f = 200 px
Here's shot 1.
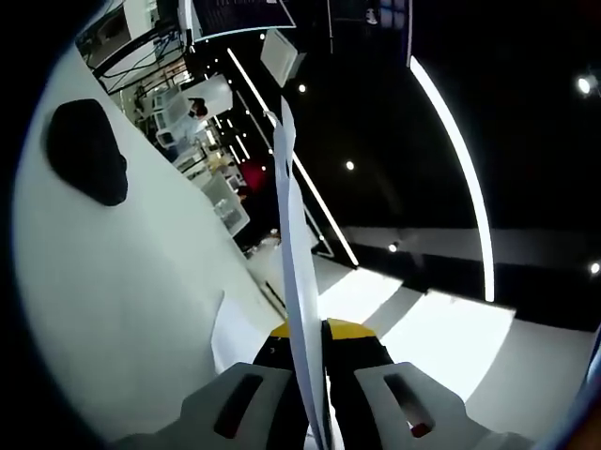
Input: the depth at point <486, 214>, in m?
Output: About 1.38m
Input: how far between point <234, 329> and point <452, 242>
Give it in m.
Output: About 2.91m
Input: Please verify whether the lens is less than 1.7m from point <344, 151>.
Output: Nope
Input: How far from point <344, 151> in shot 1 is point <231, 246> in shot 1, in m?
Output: About 2.92m
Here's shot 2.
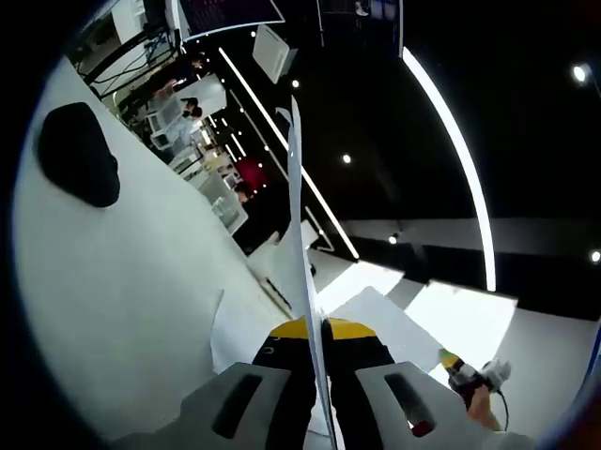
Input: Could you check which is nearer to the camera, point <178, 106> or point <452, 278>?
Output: Point <178, 106>
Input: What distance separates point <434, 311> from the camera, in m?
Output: About 2.51m
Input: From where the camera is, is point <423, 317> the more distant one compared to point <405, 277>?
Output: Nope
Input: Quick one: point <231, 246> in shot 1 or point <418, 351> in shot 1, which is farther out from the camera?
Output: Point <418, 351> in shot 1
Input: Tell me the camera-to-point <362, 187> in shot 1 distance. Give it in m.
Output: About 3.39m
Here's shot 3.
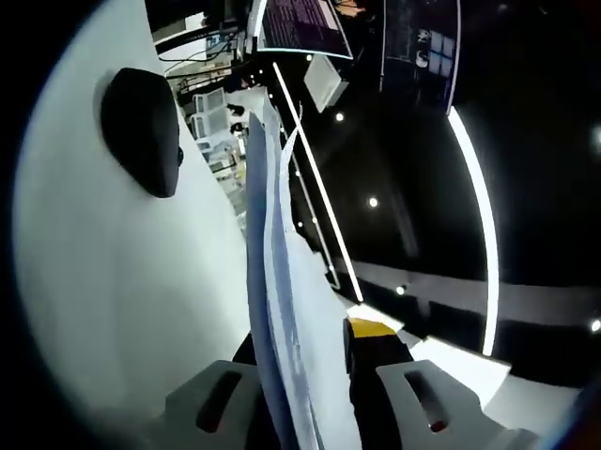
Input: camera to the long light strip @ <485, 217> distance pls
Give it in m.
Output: About 1.30m
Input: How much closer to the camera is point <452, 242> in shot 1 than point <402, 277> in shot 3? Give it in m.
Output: 0.97m
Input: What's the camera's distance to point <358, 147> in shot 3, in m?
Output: About 3.21m
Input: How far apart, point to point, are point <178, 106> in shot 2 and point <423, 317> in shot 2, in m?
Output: About 4.78m
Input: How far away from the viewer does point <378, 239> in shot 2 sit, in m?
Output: About 4.04m
